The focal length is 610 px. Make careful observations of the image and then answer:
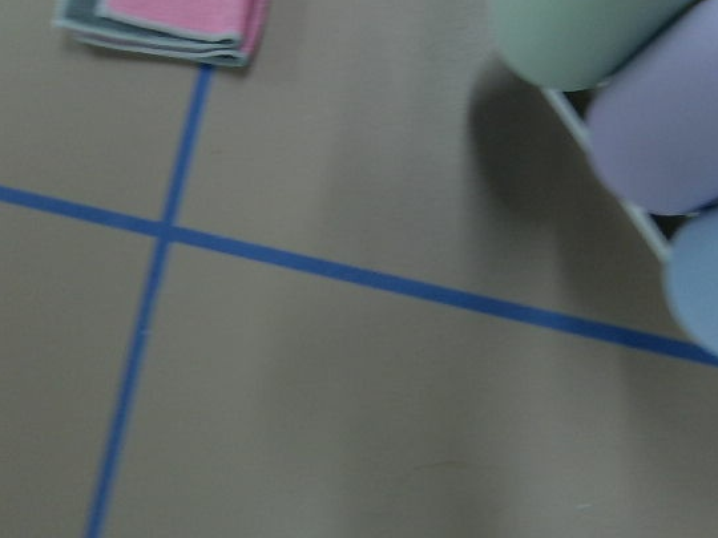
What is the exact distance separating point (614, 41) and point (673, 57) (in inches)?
1.22

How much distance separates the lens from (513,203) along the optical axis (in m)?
0.358

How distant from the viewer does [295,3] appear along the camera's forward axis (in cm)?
38.9

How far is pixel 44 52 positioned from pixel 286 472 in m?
0.316

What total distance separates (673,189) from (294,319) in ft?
0.717

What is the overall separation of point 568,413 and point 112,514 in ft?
0.919

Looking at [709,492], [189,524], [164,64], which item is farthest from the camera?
[164,64]

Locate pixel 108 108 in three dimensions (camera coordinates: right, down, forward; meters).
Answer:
(-0.163, -0.105, 0.403)

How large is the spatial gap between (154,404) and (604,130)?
0.981 feet

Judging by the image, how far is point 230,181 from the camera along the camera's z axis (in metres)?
0.387

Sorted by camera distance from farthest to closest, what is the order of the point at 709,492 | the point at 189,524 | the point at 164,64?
the point at 164,64, the point at 189,524, the point at 709,492

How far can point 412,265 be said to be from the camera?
0.364m

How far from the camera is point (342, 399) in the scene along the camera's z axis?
36.5 centimetres

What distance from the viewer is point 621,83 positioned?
263 millimetres

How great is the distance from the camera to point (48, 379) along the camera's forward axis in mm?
396

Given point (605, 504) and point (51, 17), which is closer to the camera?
point (605, 504)

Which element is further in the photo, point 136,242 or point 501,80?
point 136,242

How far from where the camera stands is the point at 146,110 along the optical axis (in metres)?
0.399

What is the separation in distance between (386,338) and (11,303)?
24.4 cm

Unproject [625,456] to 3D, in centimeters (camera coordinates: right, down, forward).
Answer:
(14.8, 10.4, 33.7)

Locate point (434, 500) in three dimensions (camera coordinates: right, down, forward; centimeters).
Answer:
(4.3, 13.3, 35.2)

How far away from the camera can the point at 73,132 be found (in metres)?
0.406
